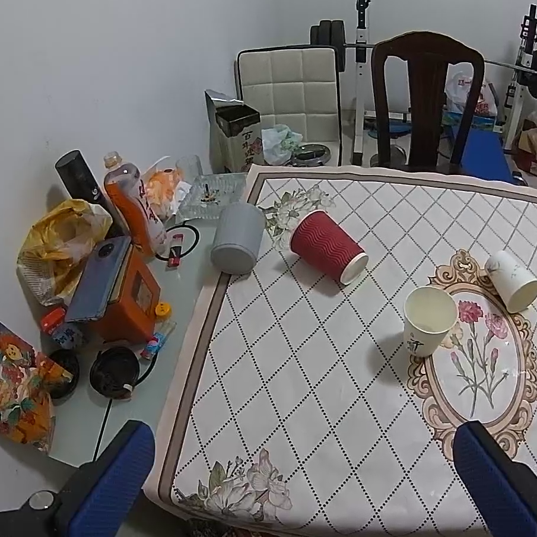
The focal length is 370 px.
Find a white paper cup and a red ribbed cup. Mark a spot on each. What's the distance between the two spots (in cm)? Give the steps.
White paper cup: pixel (511, 276), depth ≈ 50.4 cm
Red ribbed cup: pixel (320, 239), depth ≈ 55.9 cm
Difference in the image plane ≈ 30.6 cm
Depth difference = 55.9 − 50.4 = 5.5 cm
Straight-line distance = √(difference in the image plane² + depth difference²) = √(30.6² + 5.5²) = 31.1 cm
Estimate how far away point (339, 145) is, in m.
1.381
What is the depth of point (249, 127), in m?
1.085
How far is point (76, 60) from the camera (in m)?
0.469
